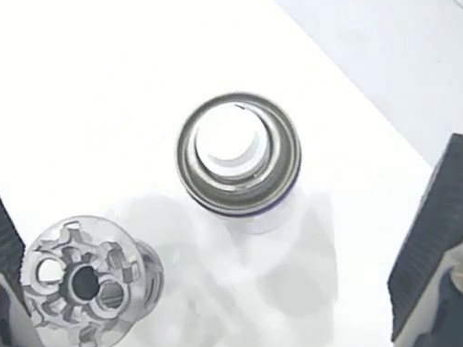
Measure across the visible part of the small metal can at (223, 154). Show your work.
Real size ≈ 4.3 cm
Edges: (175, 154), (300, 154)
Size in the image = 300 - 175 = 125 px
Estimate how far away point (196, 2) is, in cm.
27.4
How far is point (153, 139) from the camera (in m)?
0.255
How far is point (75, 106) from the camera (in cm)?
26.6
